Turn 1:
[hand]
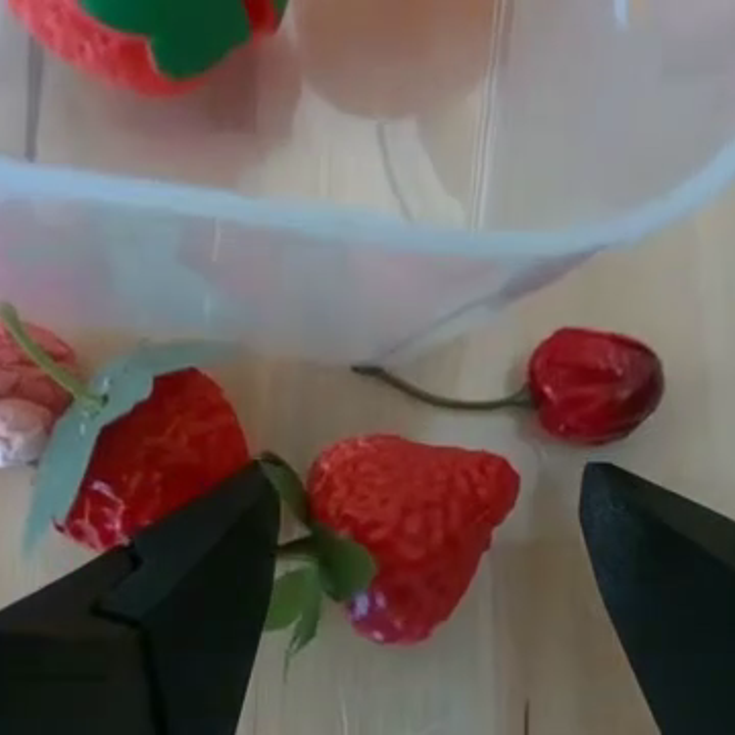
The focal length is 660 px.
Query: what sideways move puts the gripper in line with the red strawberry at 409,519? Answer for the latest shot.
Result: 0.2 inches left
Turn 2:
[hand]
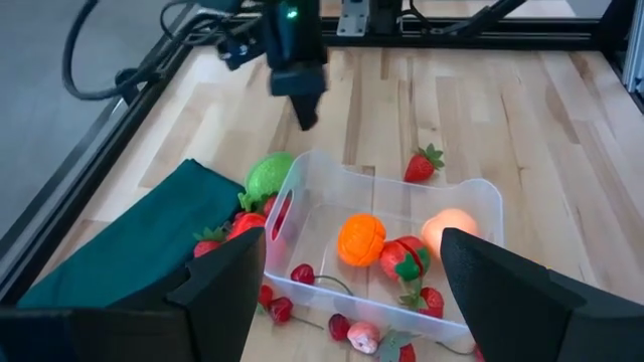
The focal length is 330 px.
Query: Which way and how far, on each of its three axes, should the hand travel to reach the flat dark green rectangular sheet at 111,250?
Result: 9.9 inches left, 5.4 inches down, 8.5 inches forward
